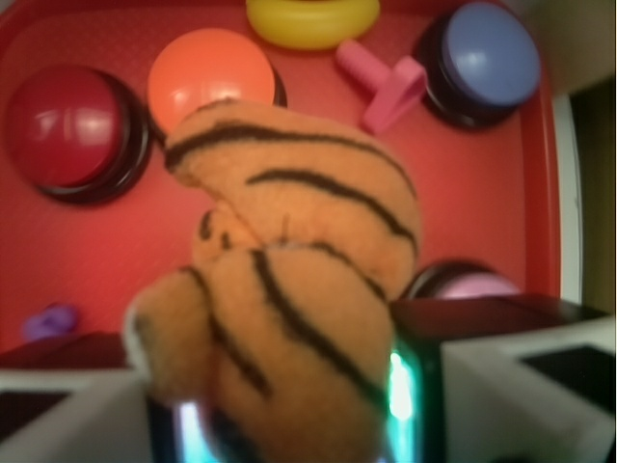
Q1. Estimate how far from the lens the point at (x=86, y=122) is. Measure in centimeters. Tell me briefly.
A1. Maybe 16.7 centimeters.

Q2. ok so the point at (x=117, y=175) and the point at (x=507, y=245), which one is further away from the camera in this shot
Answer in a sentence.
A2. That's the point at (x=507, y=245).

Q3. Checking: how far is the point at (x=516, y=104) from my camera right now in centimeters? Answer in a sentence.
A3. The camera is 19.3 centimeters from the point at (x=516, y=104).

Q4. What is the true 3D distance from the point at (x=516, y=104) to the point at (x=86, y=122) in centimeters? Tell me briefly.
A4. Straight line: 25.9 centimeters.

Q5. What's the depth to the point at (x=385, y=108) in centimeters? Answer in a sentence.
A5. Its depth is about 18.4 centimeters.

Q6. If I drew a straight line from the point at (x=385, y=108) to the point at (x=178, y=120), how long would it be in centimeters? Tell me briefly.
A6. Straight line: 11.7 centimeters.

